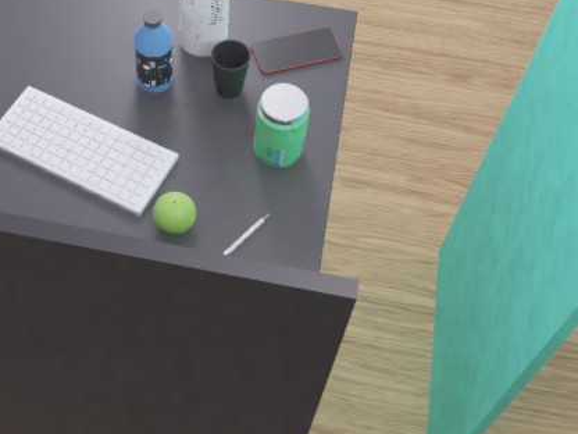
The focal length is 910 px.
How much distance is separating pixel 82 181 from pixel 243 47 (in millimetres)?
356

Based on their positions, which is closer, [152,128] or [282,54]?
[152,128]

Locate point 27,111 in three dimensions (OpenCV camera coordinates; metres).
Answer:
(-0.446, -0.178, 1.511)

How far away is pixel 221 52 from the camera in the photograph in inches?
61.00

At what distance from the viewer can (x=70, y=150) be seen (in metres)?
1.483

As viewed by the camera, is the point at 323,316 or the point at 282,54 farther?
the point at 282,54

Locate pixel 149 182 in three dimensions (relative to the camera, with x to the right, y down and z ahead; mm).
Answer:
(-226, -55, 1463)

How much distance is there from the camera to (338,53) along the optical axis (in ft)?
5.413

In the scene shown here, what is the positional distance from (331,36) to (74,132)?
19.97 inches

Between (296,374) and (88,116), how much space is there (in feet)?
2.277

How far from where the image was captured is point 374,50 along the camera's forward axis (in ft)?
9.118

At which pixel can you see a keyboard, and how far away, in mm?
(82, 150), 1484 mm

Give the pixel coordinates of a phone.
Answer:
(296, 50)

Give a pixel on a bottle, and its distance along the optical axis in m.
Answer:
[153,53], 1.488 m

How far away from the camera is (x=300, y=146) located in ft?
4.918

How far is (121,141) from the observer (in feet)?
4.919

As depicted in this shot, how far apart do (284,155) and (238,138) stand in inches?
4.05

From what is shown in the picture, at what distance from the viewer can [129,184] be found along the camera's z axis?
57.42 inches

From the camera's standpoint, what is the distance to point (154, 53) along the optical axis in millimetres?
1489

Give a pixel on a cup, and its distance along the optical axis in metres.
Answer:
[231, 59], 1.570 metres

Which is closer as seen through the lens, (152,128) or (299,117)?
(299,117)
